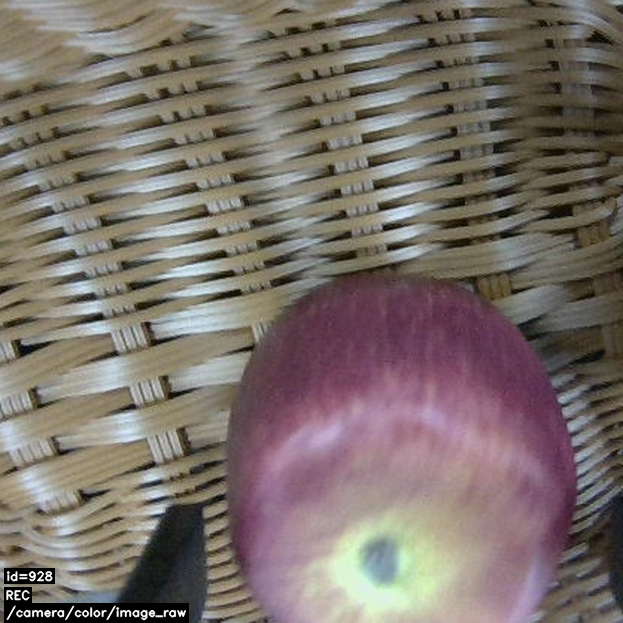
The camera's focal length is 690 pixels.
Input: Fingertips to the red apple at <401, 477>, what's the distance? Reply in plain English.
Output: The fingertips are 0.040 metres from the red apple at <401, 477>.
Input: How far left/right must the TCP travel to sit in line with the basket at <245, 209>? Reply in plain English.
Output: 0.038 metres to the left, roughly.
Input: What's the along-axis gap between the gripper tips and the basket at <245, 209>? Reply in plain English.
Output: 0.016 metres ahead.
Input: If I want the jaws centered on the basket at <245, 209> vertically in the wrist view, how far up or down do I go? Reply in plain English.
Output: I'd say 0.072 metres up.
